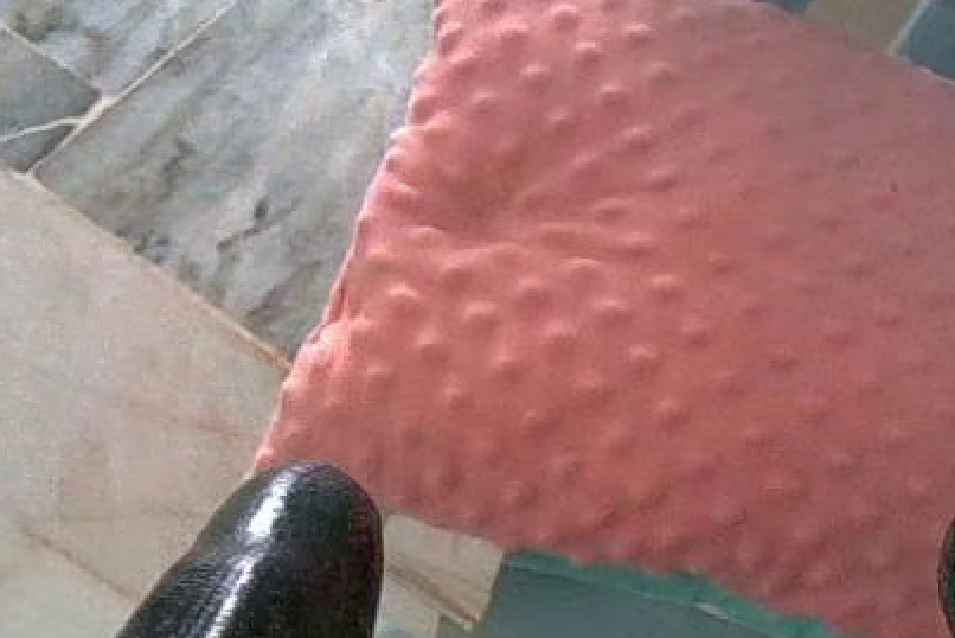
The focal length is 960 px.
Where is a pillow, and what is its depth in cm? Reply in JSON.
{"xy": [714, 292], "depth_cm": 31.7}
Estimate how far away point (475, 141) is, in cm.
33.9
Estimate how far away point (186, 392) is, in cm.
73.0
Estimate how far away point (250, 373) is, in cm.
74.7
